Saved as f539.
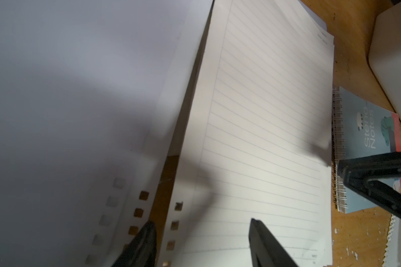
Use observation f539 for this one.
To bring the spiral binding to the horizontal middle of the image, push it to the left.
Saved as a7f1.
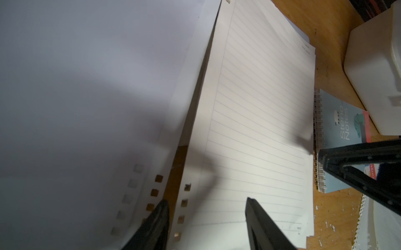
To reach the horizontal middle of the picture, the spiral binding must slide left.
